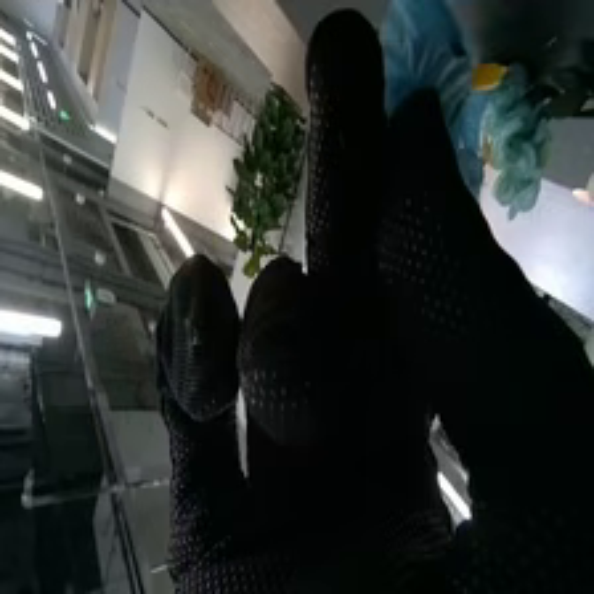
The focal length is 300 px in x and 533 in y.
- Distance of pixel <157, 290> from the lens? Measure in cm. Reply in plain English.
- The estimated depth of pixel <157, 290> from the camera is 369.7 centimetres.
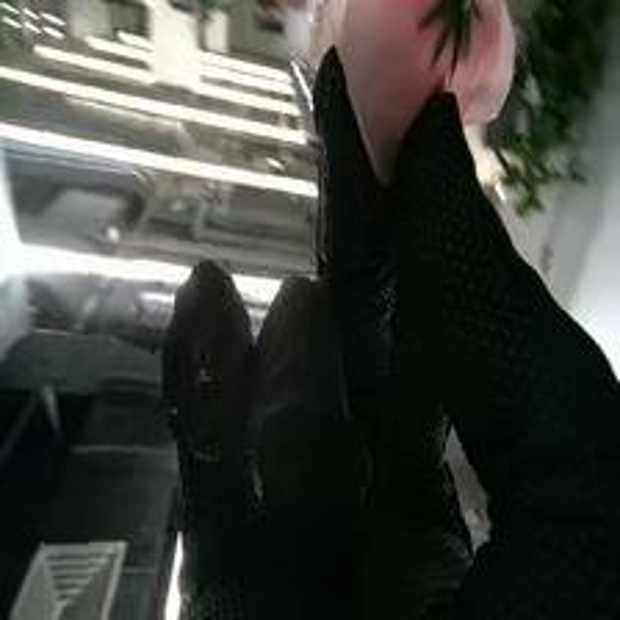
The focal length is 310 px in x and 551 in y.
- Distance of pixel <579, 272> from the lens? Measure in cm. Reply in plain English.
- The estimated depth of pixel <579, 272> from the camera is 213.3 centimetres.
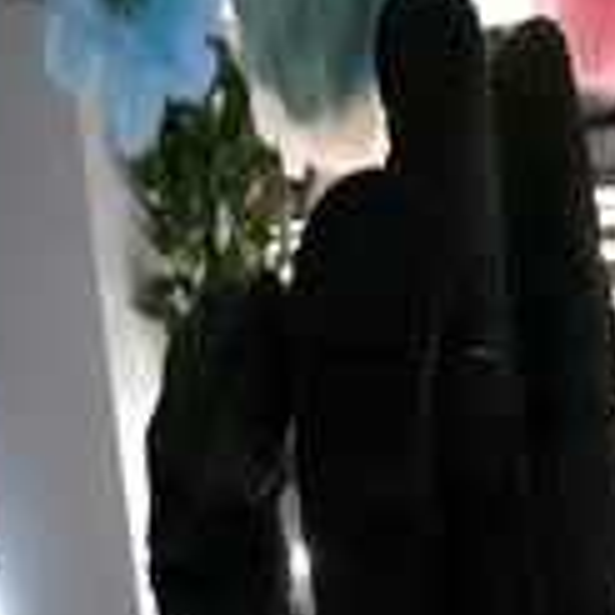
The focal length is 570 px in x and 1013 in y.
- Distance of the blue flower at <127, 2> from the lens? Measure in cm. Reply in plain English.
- The estimated depth of the blue flower at <127, 2> from the camera is 15.7 centimetres.
